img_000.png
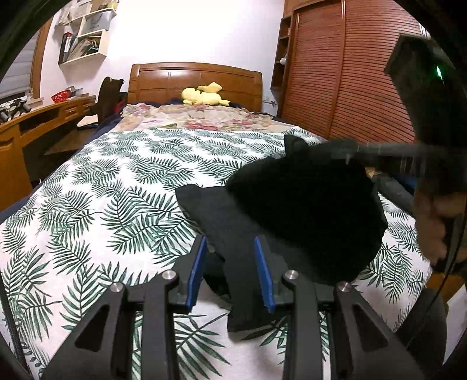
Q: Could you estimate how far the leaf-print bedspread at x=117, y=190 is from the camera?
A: 34.5 cm.
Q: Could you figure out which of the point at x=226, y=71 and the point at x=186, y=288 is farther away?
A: The point at x=226, y=71.
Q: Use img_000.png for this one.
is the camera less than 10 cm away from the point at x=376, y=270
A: No.
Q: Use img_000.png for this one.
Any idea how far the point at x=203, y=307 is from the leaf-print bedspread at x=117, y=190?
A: 31.6 cm.
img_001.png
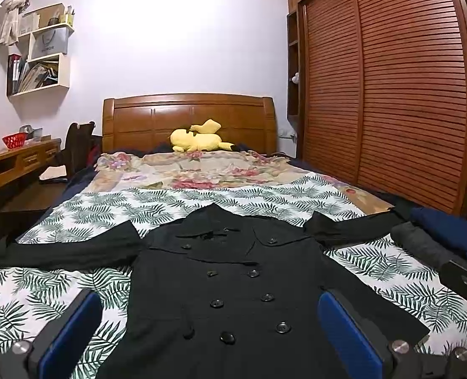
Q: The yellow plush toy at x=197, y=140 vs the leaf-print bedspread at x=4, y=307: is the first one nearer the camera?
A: No.
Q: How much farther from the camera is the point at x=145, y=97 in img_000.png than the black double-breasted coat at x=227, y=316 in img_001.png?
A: 107.3 cm.
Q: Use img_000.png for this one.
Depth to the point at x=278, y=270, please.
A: 8.2 cm.
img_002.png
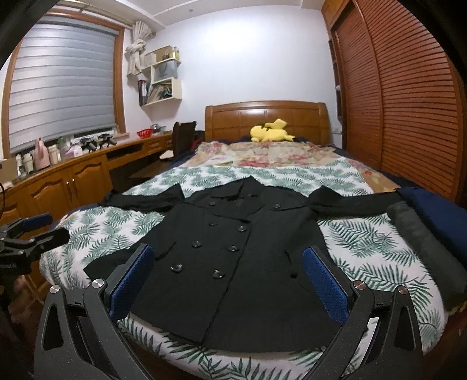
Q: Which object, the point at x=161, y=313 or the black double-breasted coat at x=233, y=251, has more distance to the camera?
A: The black double-breasted coat at x=233, y=251.
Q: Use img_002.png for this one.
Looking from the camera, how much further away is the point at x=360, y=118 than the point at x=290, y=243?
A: 72.8 cm.
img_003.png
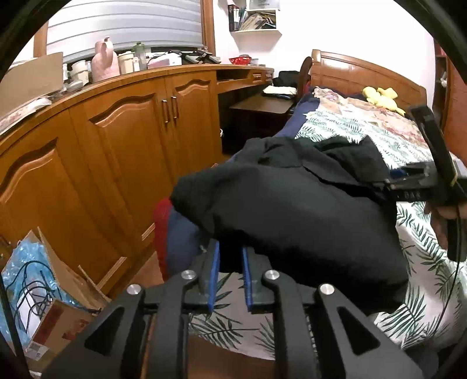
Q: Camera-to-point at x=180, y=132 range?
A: 75.2 cm.
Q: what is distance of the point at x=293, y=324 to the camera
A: 4.7 cm.
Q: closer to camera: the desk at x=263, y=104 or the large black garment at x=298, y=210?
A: The large black garment.
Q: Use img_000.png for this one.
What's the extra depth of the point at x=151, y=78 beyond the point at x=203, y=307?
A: 125.2 cm.
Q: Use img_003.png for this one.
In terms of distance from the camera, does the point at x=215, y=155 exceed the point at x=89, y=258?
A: Yes.
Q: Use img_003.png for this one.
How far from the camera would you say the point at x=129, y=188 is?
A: 59.1 cm.
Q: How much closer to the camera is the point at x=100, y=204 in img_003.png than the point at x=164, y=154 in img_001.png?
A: 129.0 cm.
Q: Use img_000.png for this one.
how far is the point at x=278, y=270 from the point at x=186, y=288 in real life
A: 4.6 cm.
